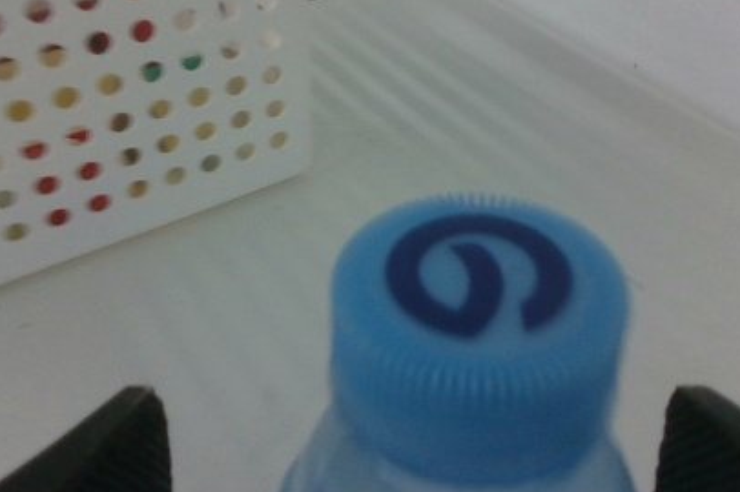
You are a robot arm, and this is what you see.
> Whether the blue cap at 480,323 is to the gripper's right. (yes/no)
yes
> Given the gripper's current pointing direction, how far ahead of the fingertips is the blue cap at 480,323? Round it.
About 17 cm.
